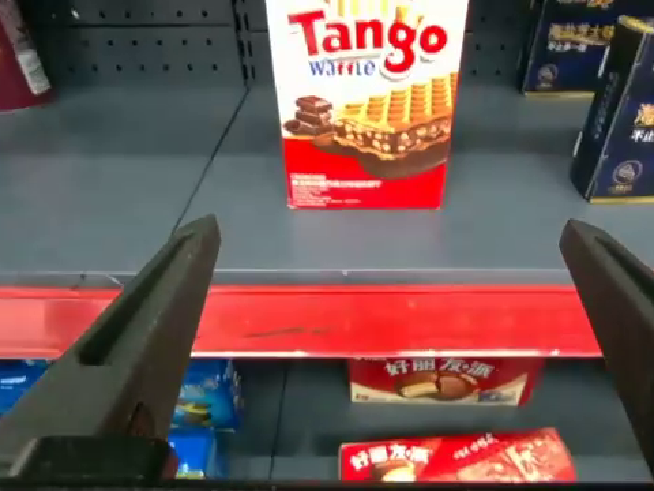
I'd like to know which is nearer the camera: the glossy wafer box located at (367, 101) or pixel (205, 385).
glossy wafer box located at (367, 101)

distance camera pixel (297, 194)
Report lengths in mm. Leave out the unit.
275

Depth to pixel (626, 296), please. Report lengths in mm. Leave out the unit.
88

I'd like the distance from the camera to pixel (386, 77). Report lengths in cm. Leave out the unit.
22.8

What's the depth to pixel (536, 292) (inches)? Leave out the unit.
8.7

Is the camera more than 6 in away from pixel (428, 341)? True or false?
True

